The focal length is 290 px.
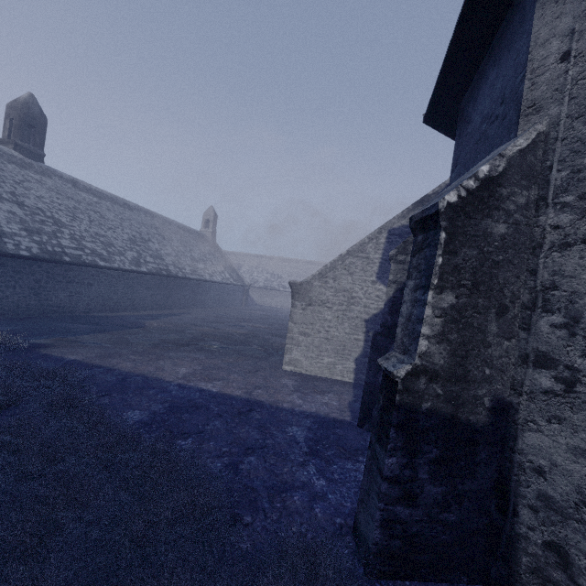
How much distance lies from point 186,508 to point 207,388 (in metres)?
4.76

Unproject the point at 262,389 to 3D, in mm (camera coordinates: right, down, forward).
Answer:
(-886, 2789, 8461)

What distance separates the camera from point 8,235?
13.3 m

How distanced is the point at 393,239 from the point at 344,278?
2176 mm

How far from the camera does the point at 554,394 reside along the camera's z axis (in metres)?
2.93

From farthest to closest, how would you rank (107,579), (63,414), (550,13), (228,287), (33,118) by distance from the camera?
(228,287)
(33,118)
(63,414)
(550,13)
(107,579)

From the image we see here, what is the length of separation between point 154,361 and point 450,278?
945cm

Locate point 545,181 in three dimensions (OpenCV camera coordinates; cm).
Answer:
(273, -120, 317)

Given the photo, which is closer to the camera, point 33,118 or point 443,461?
point 443,461

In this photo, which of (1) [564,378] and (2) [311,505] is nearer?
(1) [564,378]

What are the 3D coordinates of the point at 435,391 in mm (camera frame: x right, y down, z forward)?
(1537, 1062, 3162)

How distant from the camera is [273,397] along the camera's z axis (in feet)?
26.1

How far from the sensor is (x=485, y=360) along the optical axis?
10.5ft

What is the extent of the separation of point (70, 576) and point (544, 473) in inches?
177

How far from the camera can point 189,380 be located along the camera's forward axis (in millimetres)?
8398

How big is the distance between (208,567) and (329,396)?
6115mm

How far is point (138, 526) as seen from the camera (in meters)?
2.98

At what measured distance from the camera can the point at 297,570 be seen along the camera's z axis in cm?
281

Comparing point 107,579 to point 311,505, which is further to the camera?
point 311,505

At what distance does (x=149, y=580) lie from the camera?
2.40 metres

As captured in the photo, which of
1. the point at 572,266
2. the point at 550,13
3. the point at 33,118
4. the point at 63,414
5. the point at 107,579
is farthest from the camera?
the point at 33,118

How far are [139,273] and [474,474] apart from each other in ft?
70.8

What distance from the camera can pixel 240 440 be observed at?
553 centimetres
